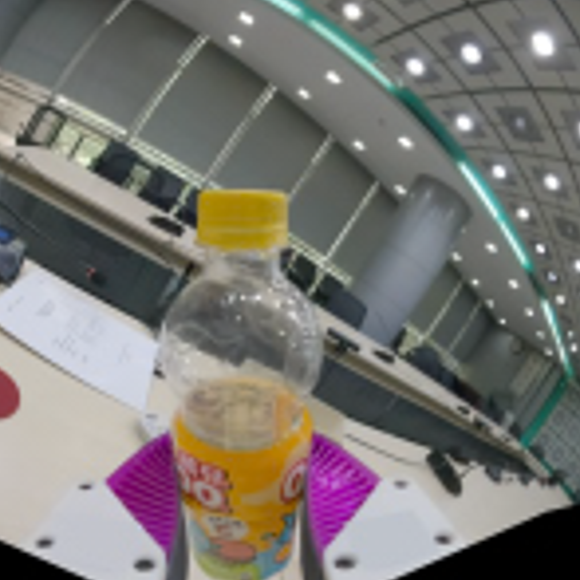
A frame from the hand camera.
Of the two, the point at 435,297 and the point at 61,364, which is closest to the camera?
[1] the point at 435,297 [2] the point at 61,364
2
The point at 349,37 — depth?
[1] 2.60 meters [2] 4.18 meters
1
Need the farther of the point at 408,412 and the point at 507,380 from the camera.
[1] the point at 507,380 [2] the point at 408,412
1
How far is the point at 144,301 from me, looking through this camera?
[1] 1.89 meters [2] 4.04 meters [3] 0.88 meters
1
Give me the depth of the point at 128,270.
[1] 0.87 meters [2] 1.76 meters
2
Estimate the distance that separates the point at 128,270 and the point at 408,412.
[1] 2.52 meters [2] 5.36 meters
1
